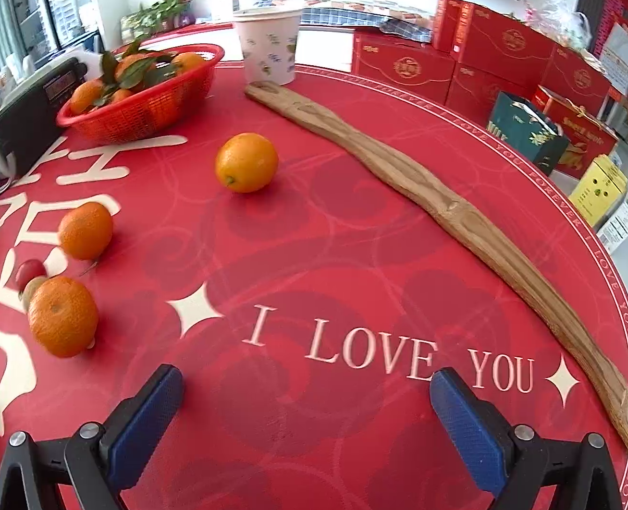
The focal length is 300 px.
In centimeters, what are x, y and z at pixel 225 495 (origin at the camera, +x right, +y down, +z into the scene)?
(-3.3, 8.8, 7.9)

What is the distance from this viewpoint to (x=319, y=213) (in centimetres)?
16.0

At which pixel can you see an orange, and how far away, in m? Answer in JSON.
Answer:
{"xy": [247, 162], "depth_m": 0.146}

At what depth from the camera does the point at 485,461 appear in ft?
0.18

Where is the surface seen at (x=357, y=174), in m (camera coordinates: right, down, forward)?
(0.027, -0.051, 0.181)

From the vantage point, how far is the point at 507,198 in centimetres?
18.0

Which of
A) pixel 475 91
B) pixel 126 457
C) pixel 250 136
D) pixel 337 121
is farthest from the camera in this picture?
pixel 475 91

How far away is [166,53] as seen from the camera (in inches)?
7.69

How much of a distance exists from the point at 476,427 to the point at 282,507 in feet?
0.24

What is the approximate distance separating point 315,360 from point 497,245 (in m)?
0.12

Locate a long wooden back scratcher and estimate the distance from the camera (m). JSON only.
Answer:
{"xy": [447, 224], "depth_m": 0.152}

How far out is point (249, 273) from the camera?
0.14m

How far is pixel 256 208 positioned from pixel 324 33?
1411 millimetres

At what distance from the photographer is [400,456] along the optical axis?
9.0cm

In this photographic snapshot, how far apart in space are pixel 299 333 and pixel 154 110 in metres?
0.20

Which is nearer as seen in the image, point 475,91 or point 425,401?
point 425,401

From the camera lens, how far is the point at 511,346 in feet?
0.38

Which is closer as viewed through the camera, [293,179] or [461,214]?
[461,214]

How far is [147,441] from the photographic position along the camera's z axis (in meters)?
0.07
